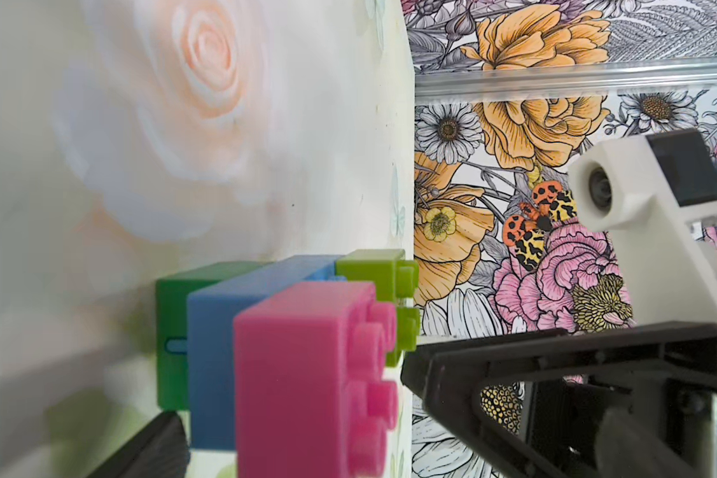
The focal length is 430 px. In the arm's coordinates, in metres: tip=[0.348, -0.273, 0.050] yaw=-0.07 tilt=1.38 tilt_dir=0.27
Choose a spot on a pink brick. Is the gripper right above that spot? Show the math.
Pink brick: pixel (313, 338)
Spot straight below the gripper: (188, 407)
Offset right in the image: about -0.015 m, after correcting for the viewing angle (in raw pixels, the point is right of the landing spot)
Offset up in the image: about 0.028 m
Image right, in the arm's axes = (cos(yaw), sin(yaw)) = (cos(-0.07), sin(-0.07)) = (0.998, -0.070)
Image up, in the arm's axes = (-sin(yaw), cos(yaw)) = (0.070, 0.998)
Move = offset right * image right + offset up * image up = -0.015 * (0.998, -0.070) + 0.028 * (0.070, 0.998) = (-0.013, 0.029) m
New position = tip + move = (0.348, -0.273) + (-0.013, 0.029) = (0.335, -0.244) m
Distance to move = sqrt((-0.013)^2 + 0.029^2) = 0.032 m
Lined up (within 0.02 m)? 0.032 >= 0.02, so no
